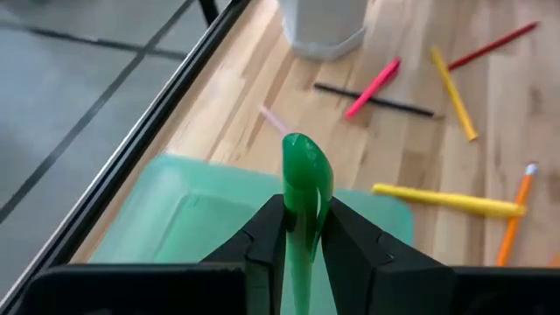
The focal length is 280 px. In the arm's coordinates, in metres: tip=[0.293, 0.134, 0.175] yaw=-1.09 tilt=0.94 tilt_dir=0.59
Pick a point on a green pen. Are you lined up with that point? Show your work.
Green pen: pixel (304, 175)
Where the gripper would land, going straight down: (308, 209)
Error right in the image ~ 0.001 m
Error up in the image ~ 0.000 m
Image right, in the arm's axes = (cos(yaw), sin(yaw)) = (cos(-1.09), sin(-1.09)) = (0.462, -0.887)
Image up, in the arm's axes = (-sin(yaw), cos(yaw)) = (0.887, 0.462)
Move = error right * image right + error up * image up = 0.001 * (0.462, -0.887) + 0.000 * (0.887, 0.462) = (0.000, -0.001) m
Target = tip + move = (0.293, 0.134) + (0.000, -0.001) = (0.293, 0.133) m
Length of the move = sqrt(0.000**2 + (-0.001)**2) = 0.001 m
Lined up (within 0.02 m)? 0.001 < 0.02, so yes
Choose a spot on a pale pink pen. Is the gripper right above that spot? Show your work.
Pale pink pen: pixel (273, 120)
Where the gripper would land, going straight down: (308, 209)
Error right in the image ~ -0.049 m
Error up in the image ~ 0.208 m
Image right, in the arm's axes = (cos(yaw), sin(yaw)) = (cos(-1.09), sin(-1.09)) = (0.462, -0.887)
Image up, in the arm's axes = (-sin(yaw), cos(yaw)) = (0.887, 0.462)
Move = error right * image right + error up * image up = -0.049 * (0.462, -0.887) + 0.208 * (0.887, 0.462) = (0.162, 0.140) m
Target = tip + move = (0.293, 0.134) + (0.162, 0.140) = (0.455, 0.274) m
Length of the move = sqrt(0.162**2 + 0.140**2) = 0.214 m
Lined up (within 0.02 m)? 0.214 >= 0.02, so no
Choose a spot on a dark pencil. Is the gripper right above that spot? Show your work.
Dark pencil: pixel (374, 99)
Where the gripper would land, going straight down: (308, 209)
Error right in the image ~ 0.086 m
Error up in the image ~ 0.229 m
Image right, in the arm's axes = (cos(yaw), sin(yaw)) = (cos(-1.09), sin(-1.09)) = (0.462, -0.887)
Image up, in the arm's axes = (-sin(yaw), cos(yaw)) = (0.887, 0.462)
Move = error right * image right + error up * image up = 0.086 * (0.462, -0.887) + 0.229 * (0.887, 0.462) = (0.243, 0.030) m
Target = tip + move = (0.293, 0.134) + (0.243, 0.030) = (0.536, 0.164) m
Length of the move = sqrt(0.243**2 + 0.030**2) = 0.245 m
Lined up (within 0.02 m)? 0.245 >= 0.02, so no
